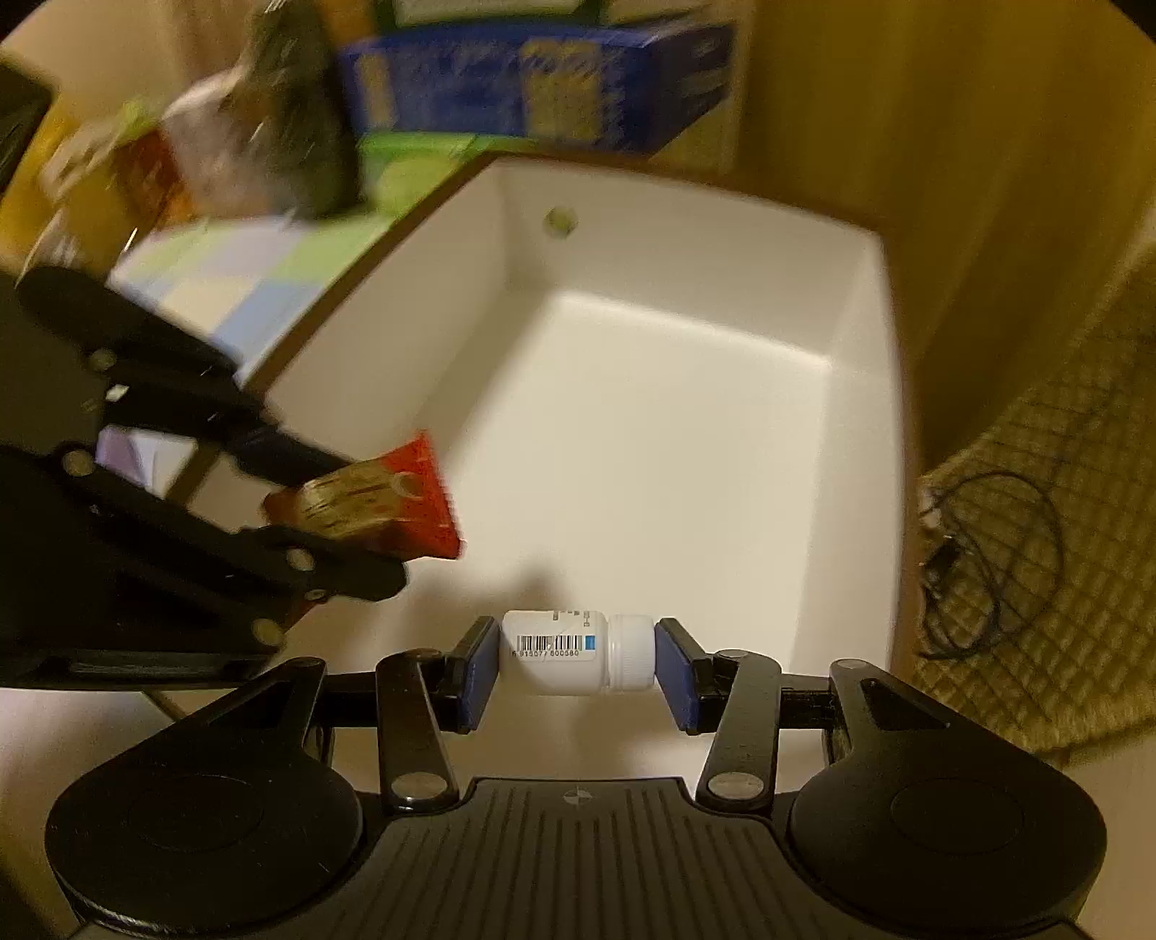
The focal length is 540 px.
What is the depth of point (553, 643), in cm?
13.7
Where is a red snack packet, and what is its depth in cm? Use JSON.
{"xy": [387, 504], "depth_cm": 16.4}
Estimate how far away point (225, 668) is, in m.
0.090
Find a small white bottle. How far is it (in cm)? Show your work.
Pixel: (551, 651)
Opposite edges: (577, 611), (577, 695)
Size in pixels = 695 − 611 = 84 px
Physical size ≈ 2.3 cm
Depth = focal length × physical size / size in pixels = 540 × 2.3 / 84 = 14.8 cm
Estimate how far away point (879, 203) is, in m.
0.459
